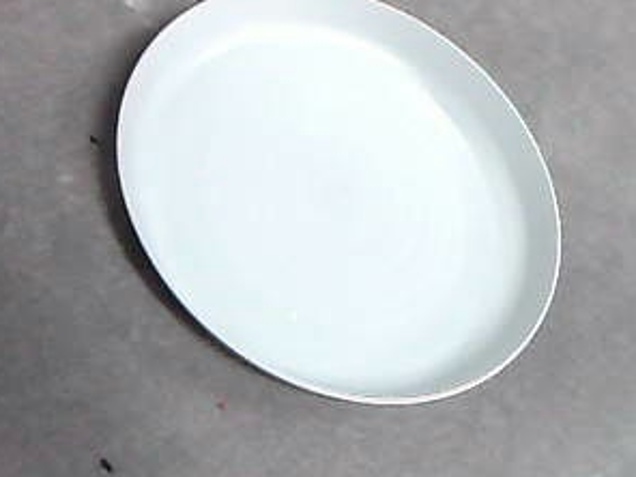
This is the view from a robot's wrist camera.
Query: Width across the plate at (340,194), please.
Result: 18.8 cm
